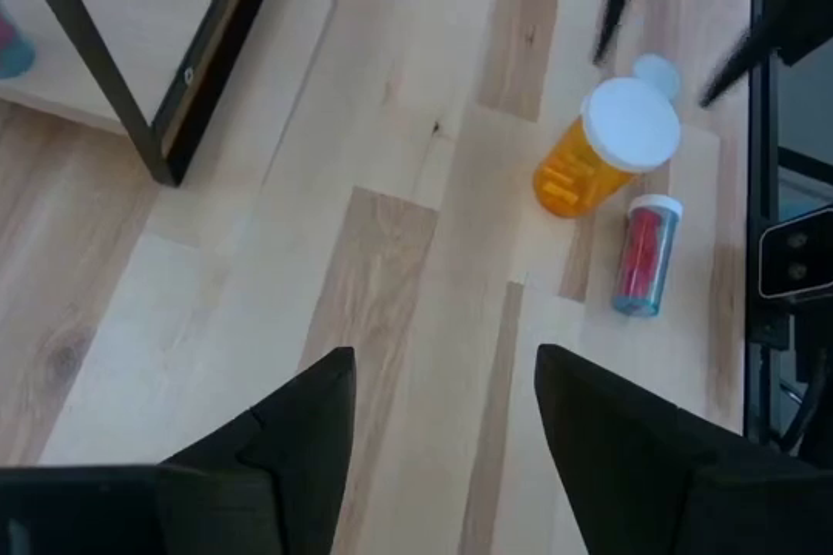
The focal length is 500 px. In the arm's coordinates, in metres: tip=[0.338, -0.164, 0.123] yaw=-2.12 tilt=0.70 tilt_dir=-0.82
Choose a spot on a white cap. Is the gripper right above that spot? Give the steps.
White cap: at (627, 110)
Going straight down, the gripper lands at: (361, 410)
Error right in the picture ~ 0.106 m
Error up in the picture ~ 0.128 m
Picture right, in the arm's axes = (cos(yaw), sin(yaw)) = (cos(-2.12), sin(-2.12)) = (-0.522, -0.853)
Picture up, in the arm's axes = (-sin(yaw), cos(yaw)) = (0.853, -0.522)
Move = error right * picture right + error up * picture up = 0.106 * (-0.522, -0.853) + 0.128 * (0.853, -0.522) = (0.054, -0.157) m
Goal = tip + move = (0.338, -0.164) + (0.054, -0.157) = (0.392, -0.321) m
Length of the move = sqrt(0.054**2 + (-0.157)**2) = 0.166 m
Lined up (within 0.02 m)? 0.166 >= 0.02, so no
